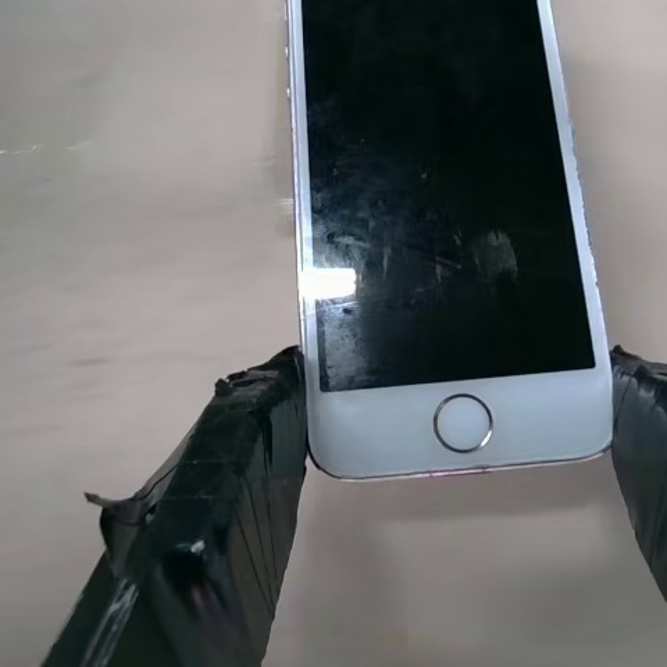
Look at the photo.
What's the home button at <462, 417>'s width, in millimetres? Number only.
10
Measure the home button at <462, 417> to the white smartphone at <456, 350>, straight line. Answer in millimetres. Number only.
12
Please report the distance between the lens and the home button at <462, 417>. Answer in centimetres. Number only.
9.5
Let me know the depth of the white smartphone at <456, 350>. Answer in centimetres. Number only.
9.7
